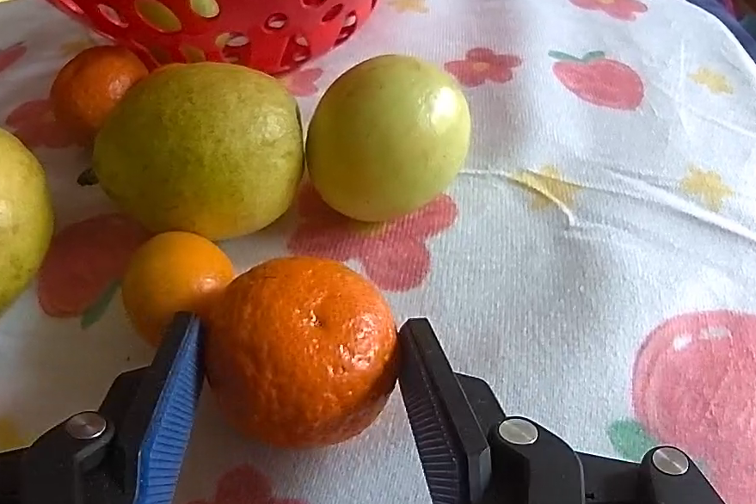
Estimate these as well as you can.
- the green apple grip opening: 5.5 centimetres
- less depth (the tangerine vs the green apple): the tangerine
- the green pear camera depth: 14.4 centimetres
